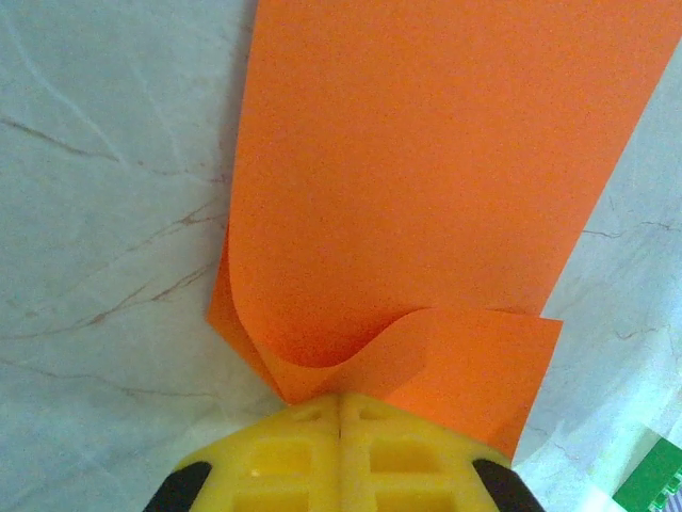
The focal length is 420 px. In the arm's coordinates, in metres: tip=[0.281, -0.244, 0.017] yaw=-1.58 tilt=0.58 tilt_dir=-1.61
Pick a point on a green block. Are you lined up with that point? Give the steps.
Green block: pixel (654, 479)
Going straight down, the gripper lands at: (333, 409)
Error right in the image ≈ 0.276 m
Error up in the image ≈ -0.221 m
Image right, in the arm's axes = (cos(yaw), sin(yaw)) = (cos(-1.58), sin(-1.58)) = (-0.009, -1.000)
Image up, in the arm's axes = (-sin(yaw), cos(yaw)) = (1.000, -0.009)
Move = error right × image right + error up × image up = 0.276 × (-0.009, -1.000) + (-0.221) × (1.000, -0.009) = (-0.223, -0.274) m
Goal = tip + move = (0.281, -0.244) + (-0.223, -0.274) = (0.058, -0.518) m
Distance to move = √((-0.223)² + (-0.274)²) = 0.353 m
Lined up (within 0.02 m)? 0.353 ≥ 0.02, so no
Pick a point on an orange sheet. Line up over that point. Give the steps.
Orange sheet: pixel (429, 148)
Going straight down, the gripper lands at: (333, 409)
Error right in the image ≈ 0.019 m
Error up in the image ≈ 0.056 m
Image right, in the arm's axes = (cos(yaw), sin(yaw)) = (cos(-1.58), sin(-1.58)) = (-0.009, -1.000)
Image up, in the arm's axes = (-sin(yaw), cos(yaw)) = (1.000, -0.009)
Move = error right × image right + error up × image up = 0.019 × (-0.009, -1.000) + 0.056 × (1.000, -0.009) = (0.056, -0.020) m
Goal = tip + move = (0.281, -0.244) + (0.056, -0.020) = (0.337, -0.264) m
Distance to move = √(0.056² + (-0.020)²) = 0.059 m
Lined up to begin with (within 0.02 m)? 0.059 ≥ 0.02, so no
